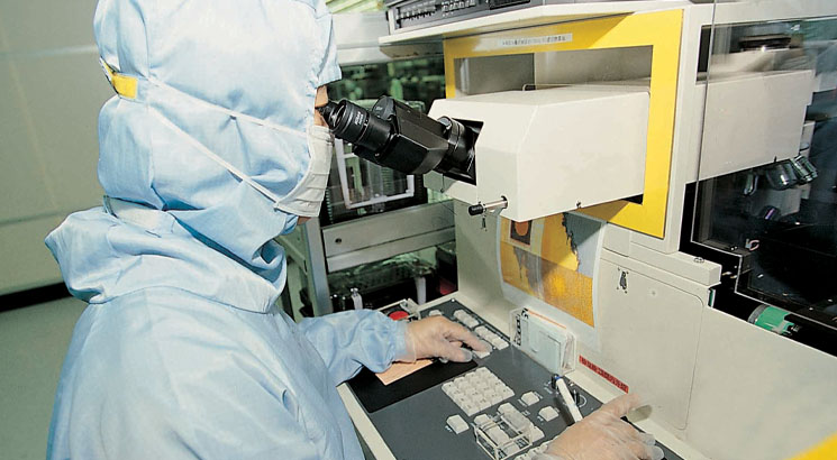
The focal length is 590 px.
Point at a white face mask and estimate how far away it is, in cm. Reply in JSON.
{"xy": [312, 177], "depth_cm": 87.4}
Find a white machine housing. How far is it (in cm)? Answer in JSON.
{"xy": [552, 148], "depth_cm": 85.2}
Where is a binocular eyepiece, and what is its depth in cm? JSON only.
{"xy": [405, 137], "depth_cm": 90.0}
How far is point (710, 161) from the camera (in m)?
0.919
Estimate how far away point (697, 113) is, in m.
0.879
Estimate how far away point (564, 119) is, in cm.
85.1
